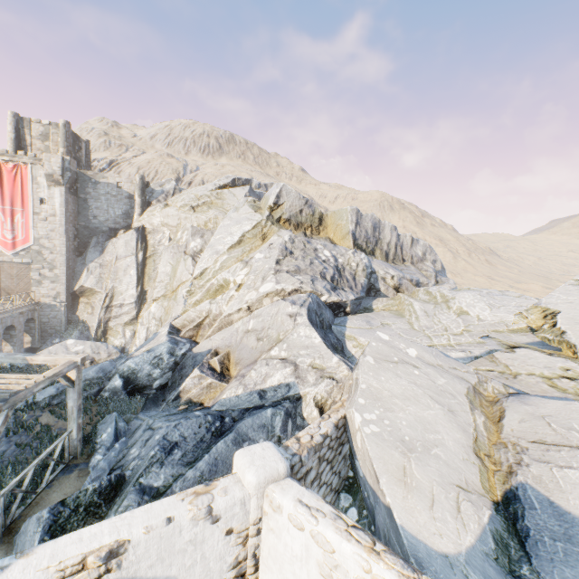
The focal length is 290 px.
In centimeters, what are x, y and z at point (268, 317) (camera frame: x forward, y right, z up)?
(1157, -85, -114)

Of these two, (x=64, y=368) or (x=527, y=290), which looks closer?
(x=64, y=368)

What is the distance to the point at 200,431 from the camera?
725cm

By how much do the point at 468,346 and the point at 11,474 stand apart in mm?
14037

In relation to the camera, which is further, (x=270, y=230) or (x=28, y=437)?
(x=270, y=230)

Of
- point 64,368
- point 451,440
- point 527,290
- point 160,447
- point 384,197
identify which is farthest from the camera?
point 384,197

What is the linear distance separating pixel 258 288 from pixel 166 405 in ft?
19.9

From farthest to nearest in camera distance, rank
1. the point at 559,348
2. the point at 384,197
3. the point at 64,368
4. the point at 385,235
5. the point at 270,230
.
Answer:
1. the point at 384,197
2. the point at 385,235
3. the point at 270,230
4. the point at 559,348
5. the point at 64,368

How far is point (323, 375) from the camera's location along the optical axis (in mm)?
8188

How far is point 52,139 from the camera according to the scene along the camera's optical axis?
32.8 meters

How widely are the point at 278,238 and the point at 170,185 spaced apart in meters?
22.3

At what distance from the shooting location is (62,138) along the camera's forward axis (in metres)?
32.6

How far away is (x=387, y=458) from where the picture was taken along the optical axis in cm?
507

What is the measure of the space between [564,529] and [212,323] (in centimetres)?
1354

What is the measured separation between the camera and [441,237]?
63719 millimetres

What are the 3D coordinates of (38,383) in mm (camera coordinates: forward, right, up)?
(6809, -5904, -2202)

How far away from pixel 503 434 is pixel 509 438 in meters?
0.13

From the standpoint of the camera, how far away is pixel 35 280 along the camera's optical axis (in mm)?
29594

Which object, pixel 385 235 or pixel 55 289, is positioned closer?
pixel 385 235

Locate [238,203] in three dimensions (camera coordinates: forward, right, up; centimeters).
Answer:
(2755, -486, 822)

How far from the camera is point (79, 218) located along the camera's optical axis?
3247cm

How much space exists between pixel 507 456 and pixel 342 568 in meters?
3.49

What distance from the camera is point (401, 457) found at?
508 cm
